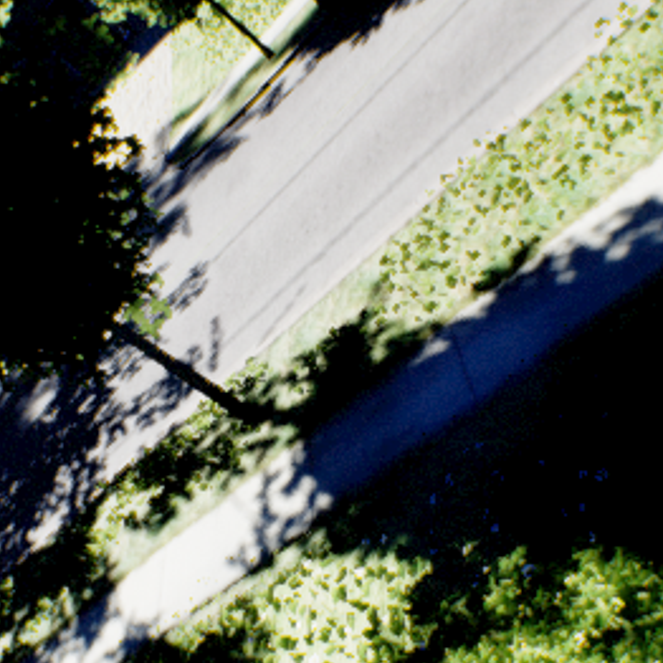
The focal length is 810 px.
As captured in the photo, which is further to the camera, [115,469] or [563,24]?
[115,469]

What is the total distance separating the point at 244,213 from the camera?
43.9ft

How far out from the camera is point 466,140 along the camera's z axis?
905cm

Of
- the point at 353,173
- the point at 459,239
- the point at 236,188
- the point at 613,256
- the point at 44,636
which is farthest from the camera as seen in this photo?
the point at 236,188

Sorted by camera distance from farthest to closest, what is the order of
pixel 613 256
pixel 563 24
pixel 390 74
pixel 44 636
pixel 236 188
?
pixel 236 188 > pixel 390 74 > pixel 44 636 > pixel 563 24 > pixel 613 256

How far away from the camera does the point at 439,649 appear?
5027 mm

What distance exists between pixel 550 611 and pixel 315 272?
20.3 feet

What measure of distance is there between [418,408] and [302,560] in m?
1.62

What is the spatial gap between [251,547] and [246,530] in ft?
0.89

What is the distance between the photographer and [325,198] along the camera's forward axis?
11.1 metres

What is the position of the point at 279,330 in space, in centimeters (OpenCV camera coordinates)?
(-64, 1, 958)

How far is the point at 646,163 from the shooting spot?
21.0ft

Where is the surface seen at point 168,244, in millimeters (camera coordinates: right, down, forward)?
(-3237, -1673, 15819)

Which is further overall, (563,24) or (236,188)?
(236,188)

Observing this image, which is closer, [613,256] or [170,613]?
[613,256]

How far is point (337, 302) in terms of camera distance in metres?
8.88

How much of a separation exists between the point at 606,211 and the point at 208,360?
20.0 feet

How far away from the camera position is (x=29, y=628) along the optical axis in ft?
32.8

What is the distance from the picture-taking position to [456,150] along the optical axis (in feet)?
29.8

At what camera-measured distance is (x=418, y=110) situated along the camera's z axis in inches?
412

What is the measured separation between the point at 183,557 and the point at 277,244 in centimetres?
493

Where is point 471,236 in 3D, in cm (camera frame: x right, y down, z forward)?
(128, -86, 763)

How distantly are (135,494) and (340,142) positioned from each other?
575cm
